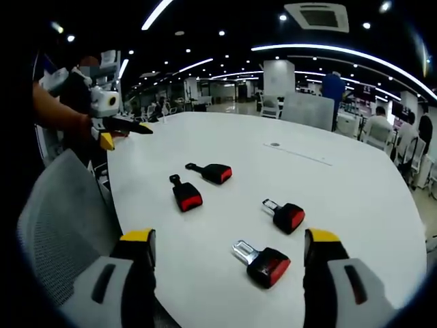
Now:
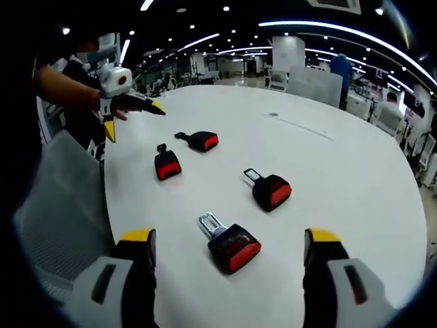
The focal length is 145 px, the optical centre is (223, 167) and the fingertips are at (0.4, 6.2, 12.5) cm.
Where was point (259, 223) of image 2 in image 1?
[283, 244]
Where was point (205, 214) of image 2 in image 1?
[237, 242]
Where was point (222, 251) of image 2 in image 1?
[262, 271]
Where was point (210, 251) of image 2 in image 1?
[248, 272]
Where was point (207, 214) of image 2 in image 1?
[239, 241]
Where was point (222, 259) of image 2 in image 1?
[262, 277]
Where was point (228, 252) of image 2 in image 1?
[267, 271]
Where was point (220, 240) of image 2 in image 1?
[258, 262]
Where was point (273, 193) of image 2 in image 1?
[292, 219]
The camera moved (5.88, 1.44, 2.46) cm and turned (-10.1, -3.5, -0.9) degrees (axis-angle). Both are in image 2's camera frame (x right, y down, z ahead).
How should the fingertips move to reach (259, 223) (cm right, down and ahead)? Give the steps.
In image 1: (283, 244)
Lens distortion: too large to triangulate
Estimated depth ≈ 19.0 cm
Right of the camera ≈ 5.1 cm
Down from the camera ≈ 8.0 cm
Offset = (right, down, depth) - fingertips = (5.1, 8.0, 19.0) - (0.4, 6.2, 12.5) = (4.7, 1.8, 6.5) cm
Is that point where the fingertips would close? no
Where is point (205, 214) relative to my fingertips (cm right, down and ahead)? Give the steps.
In image 1: (237, 242)
Lens distortion: small
With the camera's turn undone = (237, 242) rotated by (10.1, 3.5, 0.9) degrees = (244, 213)
Shift in x = 244 - 205 = 39 px
Pixels from centre = 244 - 223 = 21 px
Depth = (focal length * move right - pixels from centre * move ahead) / shift = (145 * 5.88 - 21 * 2.46) / 39 = (852.6 - 51.66) / 39 = 800.94 / 39 = 20.5 cm
Right of the camera ≈ -2.7 cm
Down from the camera ≈ 6.9 cm
Offset = (right, down, depth) - fingertips = (-2.7, 6.9, 20.5) - (0.4, 6.2, 12.5) = (-3.1, 0.7, 8.0) cm
Is that point where the fingertips would close? no
